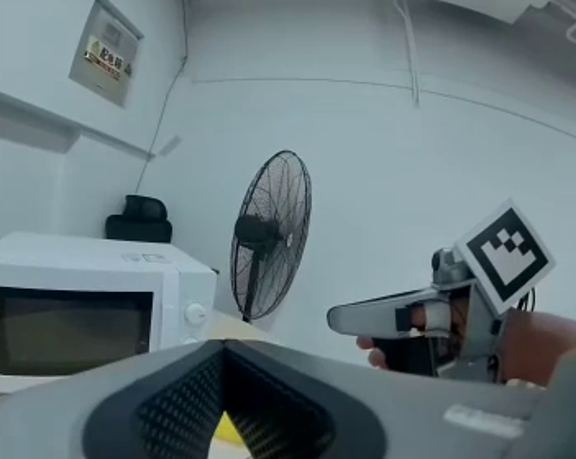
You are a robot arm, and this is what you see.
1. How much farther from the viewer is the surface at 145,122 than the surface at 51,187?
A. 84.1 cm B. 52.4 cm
B
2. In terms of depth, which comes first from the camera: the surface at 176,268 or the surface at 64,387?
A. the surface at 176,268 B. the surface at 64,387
B
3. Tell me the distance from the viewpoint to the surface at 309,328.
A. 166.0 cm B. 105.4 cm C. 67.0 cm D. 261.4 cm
A
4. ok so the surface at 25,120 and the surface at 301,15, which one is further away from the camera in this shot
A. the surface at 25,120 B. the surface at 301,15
B
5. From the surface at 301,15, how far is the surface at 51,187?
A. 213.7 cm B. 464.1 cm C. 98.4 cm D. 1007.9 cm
A
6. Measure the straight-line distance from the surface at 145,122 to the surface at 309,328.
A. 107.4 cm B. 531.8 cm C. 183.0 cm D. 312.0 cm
C
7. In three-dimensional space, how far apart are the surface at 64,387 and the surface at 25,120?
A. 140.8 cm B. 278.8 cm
A
